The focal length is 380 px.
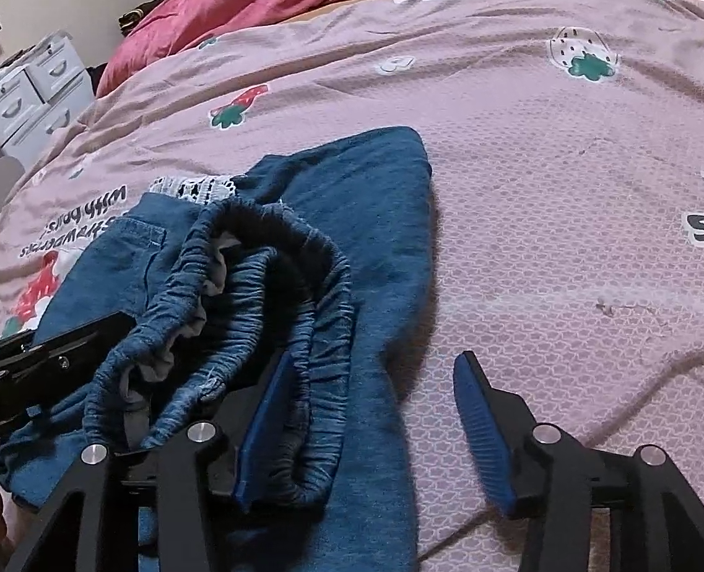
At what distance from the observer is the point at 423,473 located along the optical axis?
0.106 metres

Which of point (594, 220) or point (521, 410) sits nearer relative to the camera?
point (521, 410)

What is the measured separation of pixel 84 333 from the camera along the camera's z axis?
132 millimetres

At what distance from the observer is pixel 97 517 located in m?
0.049

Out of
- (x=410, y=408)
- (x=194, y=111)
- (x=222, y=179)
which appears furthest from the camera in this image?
(x=194, y=111)

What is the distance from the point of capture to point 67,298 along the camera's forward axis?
0.152 m

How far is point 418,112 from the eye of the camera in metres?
0.222

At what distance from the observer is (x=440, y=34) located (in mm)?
261

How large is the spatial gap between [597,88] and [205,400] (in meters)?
0.268

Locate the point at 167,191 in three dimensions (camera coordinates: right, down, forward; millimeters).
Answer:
(-111, -55, 203)

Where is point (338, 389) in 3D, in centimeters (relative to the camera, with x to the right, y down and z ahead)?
(-0.4, 3.1, 11.2)

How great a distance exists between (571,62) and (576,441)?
0.848ft

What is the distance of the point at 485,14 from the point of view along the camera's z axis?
0.269 meters

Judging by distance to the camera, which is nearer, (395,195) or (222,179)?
(395,195)

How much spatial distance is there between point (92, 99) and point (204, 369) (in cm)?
175.9

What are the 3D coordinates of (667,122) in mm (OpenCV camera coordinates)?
(186, -95, 150)

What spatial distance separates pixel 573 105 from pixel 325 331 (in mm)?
197

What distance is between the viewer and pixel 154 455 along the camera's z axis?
0.074 m

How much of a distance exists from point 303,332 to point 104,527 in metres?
0.085

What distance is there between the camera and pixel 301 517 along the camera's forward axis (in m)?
0.096

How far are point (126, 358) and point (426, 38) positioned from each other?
0.310m

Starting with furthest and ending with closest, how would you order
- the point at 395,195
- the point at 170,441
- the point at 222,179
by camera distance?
the point at 222,179
the point at 395,195
the point at 170,441
